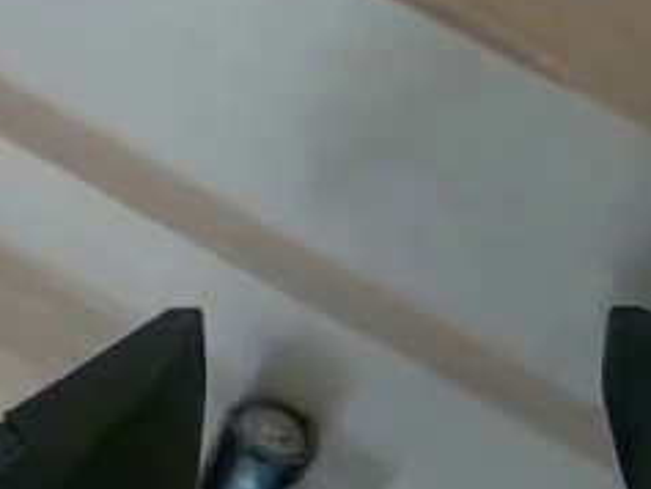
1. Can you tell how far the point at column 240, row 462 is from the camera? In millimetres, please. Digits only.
132
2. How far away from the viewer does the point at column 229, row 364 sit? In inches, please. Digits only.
5.4
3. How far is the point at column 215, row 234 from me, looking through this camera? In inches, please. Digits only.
5.1
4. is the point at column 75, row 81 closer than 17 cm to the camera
yes
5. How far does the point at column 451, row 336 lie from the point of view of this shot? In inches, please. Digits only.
4.9
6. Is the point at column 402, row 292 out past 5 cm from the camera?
yes
